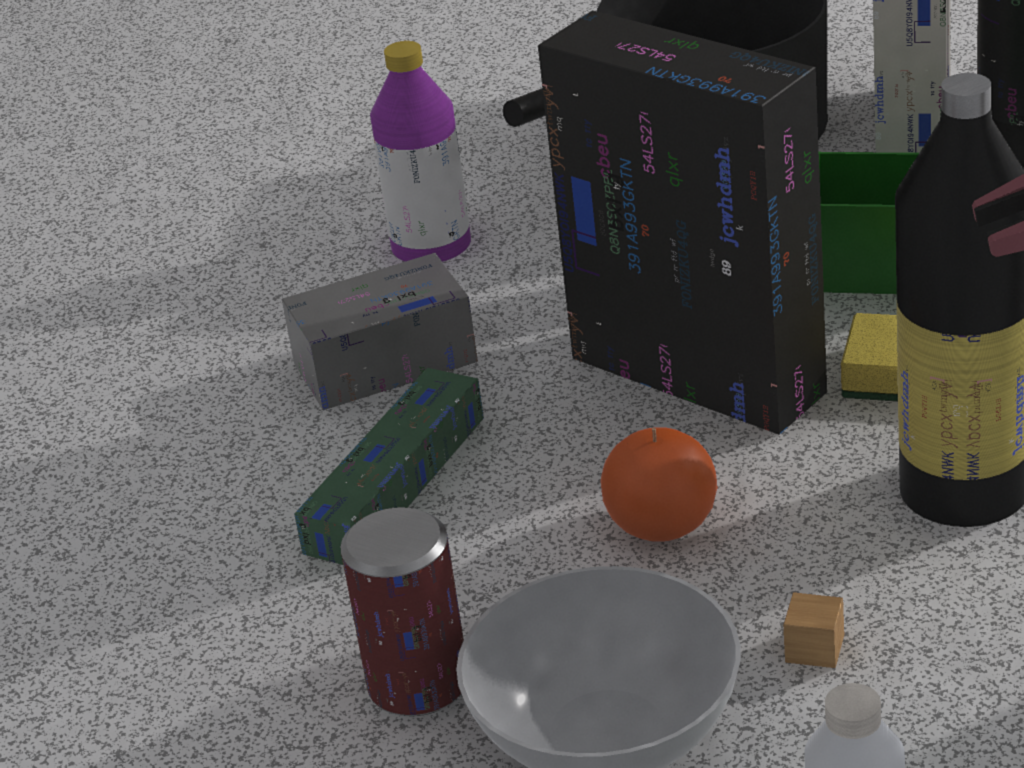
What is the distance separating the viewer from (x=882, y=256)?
1770 millimetres

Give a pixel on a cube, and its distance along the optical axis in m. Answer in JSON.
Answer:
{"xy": [813, 630], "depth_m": 1.428}

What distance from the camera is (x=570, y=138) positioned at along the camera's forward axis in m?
1.636

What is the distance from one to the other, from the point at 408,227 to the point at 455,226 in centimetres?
3.9

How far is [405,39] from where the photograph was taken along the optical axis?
2.258 metres

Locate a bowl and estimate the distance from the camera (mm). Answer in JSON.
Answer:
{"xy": [600, 669], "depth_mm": 1451}

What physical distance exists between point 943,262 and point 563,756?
1.292 feet

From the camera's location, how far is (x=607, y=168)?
1.627 meters

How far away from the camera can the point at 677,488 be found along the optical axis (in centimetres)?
152.0

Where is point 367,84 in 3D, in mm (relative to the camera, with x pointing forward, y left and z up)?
(2185, 138, 286)

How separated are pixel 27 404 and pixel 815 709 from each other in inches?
27.78

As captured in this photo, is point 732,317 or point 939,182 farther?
point 732,317

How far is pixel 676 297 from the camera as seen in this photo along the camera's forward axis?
1648mm

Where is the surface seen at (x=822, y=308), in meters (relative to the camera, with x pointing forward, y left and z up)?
(1.643, -0.223, 0.054)

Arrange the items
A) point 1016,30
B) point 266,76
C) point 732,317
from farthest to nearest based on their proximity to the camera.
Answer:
point 266,76, point 1016,30, point 732,317

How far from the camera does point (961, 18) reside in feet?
7.104

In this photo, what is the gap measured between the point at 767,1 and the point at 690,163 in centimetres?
54.3

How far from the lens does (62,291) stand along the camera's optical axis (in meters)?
1.928

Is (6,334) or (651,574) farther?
(6,334)
